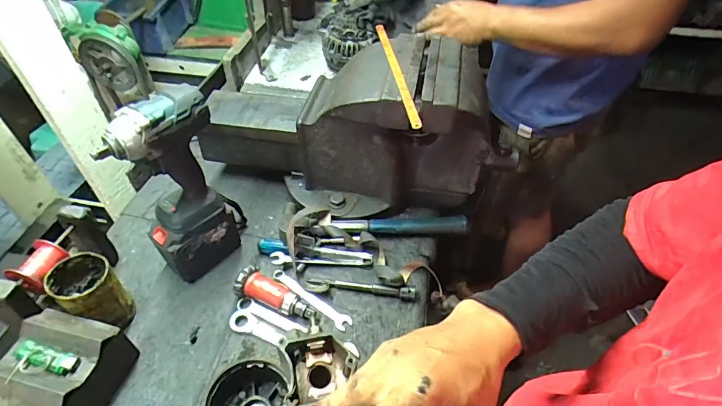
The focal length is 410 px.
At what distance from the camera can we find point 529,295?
327 mm

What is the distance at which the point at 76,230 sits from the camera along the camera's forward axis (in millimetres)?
628

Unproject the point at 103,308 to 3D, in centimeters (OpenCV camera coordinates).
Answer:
(-35.7, 14.6, 57.1)

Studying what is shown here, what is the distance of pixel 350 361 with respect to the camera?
37.5 centimetres

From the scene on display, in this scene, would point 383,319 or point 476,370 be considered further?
point 383,319

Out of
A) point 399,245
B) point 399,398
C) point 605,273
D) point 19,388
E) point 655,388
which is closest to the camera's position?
point 399,398

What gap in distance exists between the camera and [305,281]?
681 millimetres

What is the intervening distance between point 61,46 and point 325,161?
0.525m

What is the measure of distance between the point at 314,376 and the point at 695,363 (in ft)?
0.950

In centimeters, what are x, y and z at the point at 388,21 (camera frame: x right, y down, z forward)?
(6.8, -44.8, 101.7)

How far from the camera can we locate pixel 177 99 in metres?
0.527

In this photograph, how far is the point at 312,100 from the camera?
687 mm

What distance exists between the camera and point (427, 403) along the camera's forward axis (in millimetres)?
232

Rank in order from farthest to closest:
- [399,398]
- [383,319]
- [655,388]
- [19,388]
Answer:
[383,319], [19,388], [655,388], [399,398]

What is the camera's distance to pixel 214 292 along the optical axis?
26.62 inches

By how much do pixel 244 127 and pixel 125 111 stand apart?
238 mm

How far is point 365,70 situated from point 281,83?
488 millimetres

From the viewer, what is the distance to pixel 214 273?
69.4cm

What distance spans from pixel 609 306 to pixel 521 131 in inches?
29.24

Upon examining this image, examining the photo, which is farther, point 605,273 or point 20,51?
point 20,51

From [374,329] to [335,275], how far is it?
0.370 feet

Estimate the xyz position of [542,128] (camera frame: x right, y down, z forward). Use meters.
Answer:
(0.430, -0.176, 0.976)
